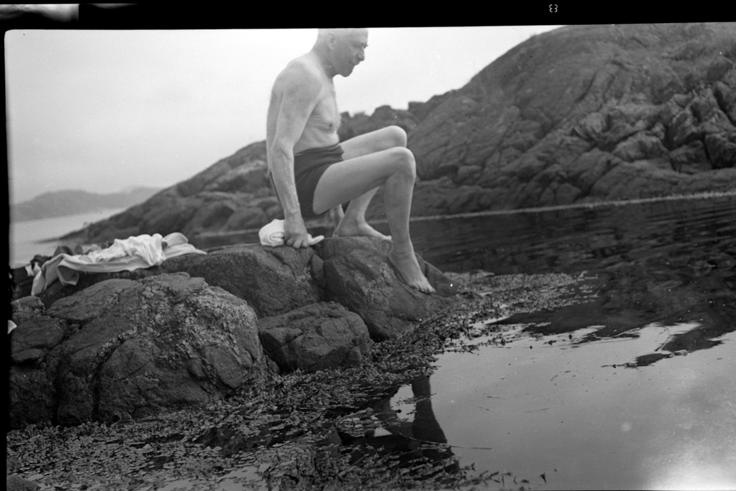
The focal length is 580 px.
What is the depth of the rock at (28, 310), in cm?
419.5
